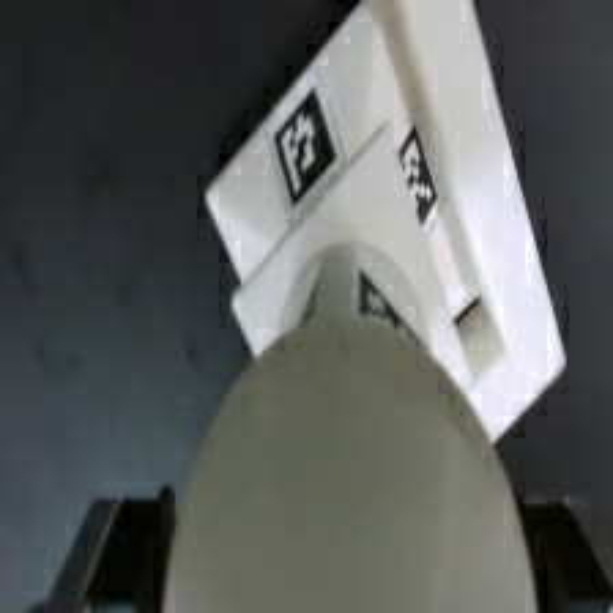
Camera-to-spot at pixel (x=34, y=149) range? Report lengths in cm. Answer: 18.3 centimetres
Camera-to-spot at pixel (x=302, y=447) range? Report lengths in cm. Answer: 6.6 centimetres
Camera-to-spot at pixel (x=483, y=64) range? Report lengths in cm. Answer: 15.3 centimetres
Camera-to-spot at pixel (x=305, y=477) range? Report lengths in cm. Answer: 6.4 centimetres
